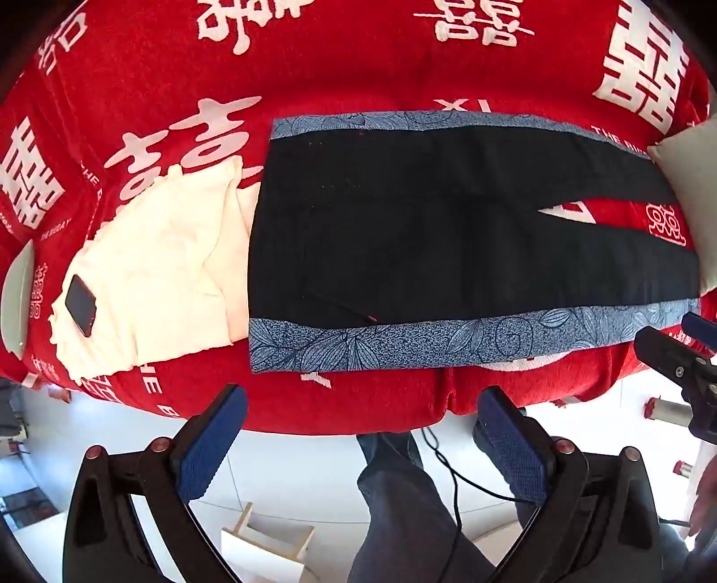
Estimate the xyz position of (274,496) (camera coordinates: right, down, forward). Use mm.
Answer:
(-325, 731, 843)

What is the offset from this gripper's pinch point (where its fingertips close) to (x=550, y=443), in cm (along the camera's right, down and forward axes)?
(6.2, 1.0, -6.5)

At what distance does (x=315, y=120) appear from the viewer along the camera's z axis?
1.122 ft

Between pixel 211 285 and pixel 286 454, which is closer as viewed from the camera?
pixel 211 285

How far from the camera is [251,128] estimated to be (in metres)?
0.36

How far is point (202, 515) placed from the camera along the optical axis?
83.7cm

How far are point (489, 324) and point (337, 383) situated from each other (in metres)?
0.18

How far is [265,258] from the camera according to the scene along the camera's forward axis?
0.992 feet

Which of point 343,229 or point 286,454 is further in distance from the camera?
point 286,454

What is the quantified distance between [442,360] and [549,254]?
18.7cm

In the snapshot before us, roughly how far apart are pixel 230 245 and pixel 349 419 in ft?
0.87

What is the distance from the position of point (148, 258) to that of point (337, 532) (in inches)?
44.28

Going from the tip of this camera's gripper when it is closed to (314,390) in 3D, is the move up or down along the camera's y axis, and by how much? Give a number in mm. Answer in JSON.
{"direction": "down", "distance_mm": 65}

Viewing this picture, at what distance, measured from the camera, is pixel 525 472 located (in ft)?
0.21

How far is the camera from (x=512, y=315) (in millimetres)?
274

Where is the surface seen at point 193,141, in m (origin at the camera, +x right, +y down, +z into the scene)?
(-0.292, -0.288, 0.359)

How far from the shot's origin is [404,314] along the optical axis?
28.4 centimetres

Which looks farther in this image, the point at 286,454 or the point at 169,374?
the point at 286,454

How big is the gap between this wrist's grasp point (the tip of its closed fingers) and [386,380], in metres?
0.18

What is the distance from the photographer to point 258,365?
291mm

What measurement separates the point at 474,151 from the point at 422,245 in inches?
6.75

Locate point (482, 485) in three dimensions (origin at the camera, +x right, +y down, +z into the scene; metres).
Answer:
(0.465, 0.682, 0.813)

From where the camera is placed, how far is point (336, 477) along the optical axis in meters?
0.84

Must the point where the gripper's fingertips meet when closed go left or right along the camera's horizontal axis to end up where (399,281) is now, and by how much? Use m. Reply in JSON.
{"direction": "right", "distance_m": 0.041}

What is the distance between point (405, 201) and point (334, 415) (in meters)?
0.27
